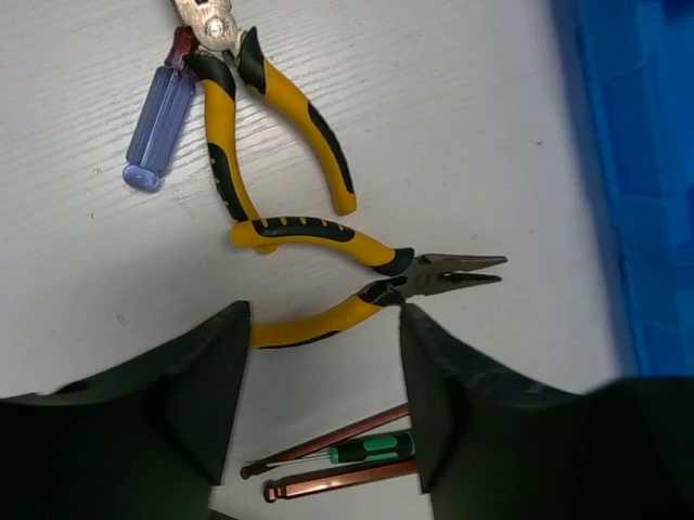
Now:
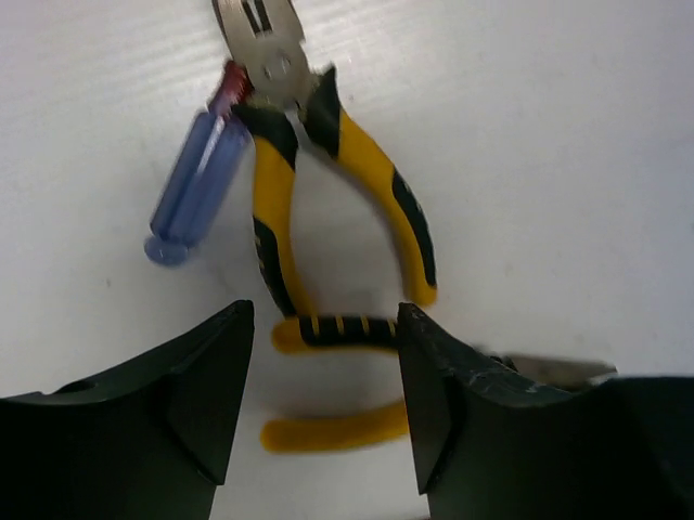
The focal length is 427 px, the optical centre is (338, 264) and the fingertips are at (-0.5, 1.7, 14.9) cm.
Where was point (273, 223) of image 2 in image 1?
[224, 145]
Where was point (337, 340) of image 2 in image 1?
[283, 231]
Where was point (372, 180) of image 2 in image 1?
[293, 110]
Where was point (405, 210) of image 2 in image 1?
[321, 131]
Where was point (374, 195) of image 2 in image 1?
[296, 121]
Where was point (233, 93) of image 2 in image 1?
[184, 51]
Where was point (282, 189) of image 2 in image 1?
[228, 118]
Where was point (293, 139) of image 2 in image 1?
[231, 80]
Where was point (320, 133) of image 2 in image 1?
[250, 76]
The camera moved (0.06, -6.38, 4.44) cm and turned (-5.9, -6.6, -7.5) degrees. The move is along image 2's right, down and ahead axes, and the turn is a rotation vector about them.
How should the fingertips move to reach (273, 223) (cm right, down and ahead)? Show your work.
Same point in image 1: (224, 145)
Lens distortion: small
Corrected for the turn = (224, 145) rotated by (5.9, 6.6, 7.5) degrees = (292, 88)
Disparity in y = 88 - 223 = -135 px
Pixels from centre = 88 - 264 = -176 px
Depth = (focal length × move down - pixels from centre × move ahead) / disparity = (427 × (-6.38) - (-176) × 4.44) / (-135) = (-2724.26 - (-781.44)) / (-135) = -1942.82 / (-135) = 14.4 cm
Right of the camera = (x - centre x) × depth / focal length = (273 - 338) × 14.4 / 427 = -2.2 cm
Down from the camera = (y - centre y) × depth / focal length = (223 - 264) × 14.4 / 427 = -1.4 cm
From the fingertips = (right, down, depth) - fingertips = (-2.2, -1.4, 14.4) - (-0.5, 1.7, 14.9) = (-1.7, -3.1, -0.5) cm
Between the fingers? no
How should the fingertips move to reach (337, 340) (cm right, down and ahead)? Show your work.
Same point in image 1: (283, 231)
Lens distortion: small
Corrected for the turn = (283, 231) rotated by (5.9, 6.6, 7.5) degrees = (340, 183)
Disparity in y = 183 - 340 = -157 px
Pixels from centre = 183 - 264 = -81 px
Depth = (focal length × move down - pixels from centre × move ahead) / disparity = (427 × (-6.38) - (-81) × 4.44) / (-157) = (-2724.26 - (-359.64)) / (-157) = -2364.62 / (-157) = 15.1 cm
Right of the camera = (x - centre x) × depth / focal length = (337 - 338) × 15.1 / 427 = 0.0 cm
Down from the camera = (y - centre y) × depth / focal length = (340 - 264) × 15.1 / 427 = 2.7 cm
From the fingertips = (right, down, depth) - fingertips = (0.0, 2.7, 15.1) - (-0.5, 1.7, 14.9) = (0.5, 1.0, 0.2) cm
Between the fingers? yes
